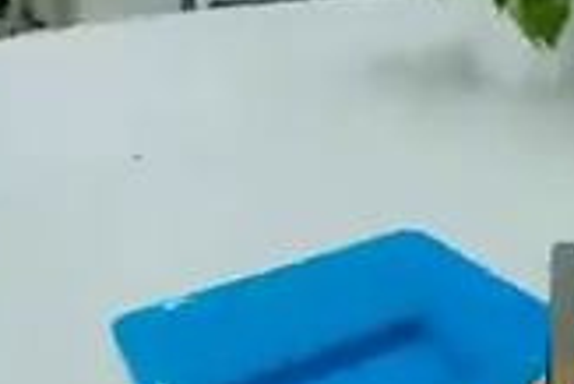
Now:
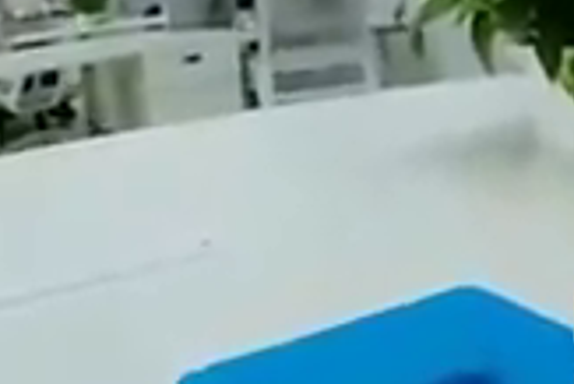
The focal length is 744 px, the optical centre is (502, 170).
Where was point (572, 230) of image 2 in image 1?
[514, 166]
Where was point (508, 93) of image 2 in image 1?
[451, 10]
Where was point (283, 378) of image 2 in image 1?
[220, 322]
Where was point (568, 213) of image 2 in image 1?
[512, 147]
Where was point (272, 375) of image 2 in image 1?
[210, 318]
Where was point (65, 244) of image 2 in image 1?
out of view
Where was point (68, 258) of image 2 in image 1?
out of view
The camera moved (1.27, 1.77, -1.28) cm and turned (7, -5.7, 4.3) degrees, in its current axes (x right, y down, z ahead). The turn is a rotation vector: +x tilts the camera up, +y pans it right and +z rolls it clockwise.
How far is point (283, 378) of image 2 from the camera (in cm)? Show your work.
Match in image 1: (220, 322)
Lens distortion: too large to triangulate
Estimated depth: about 32.0 cm
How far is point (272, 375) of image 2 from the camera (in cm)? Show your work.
Match in image 1: (210, 318)
Lens distortion: too large to triangulate
Estimated depth: about 31.6 cm
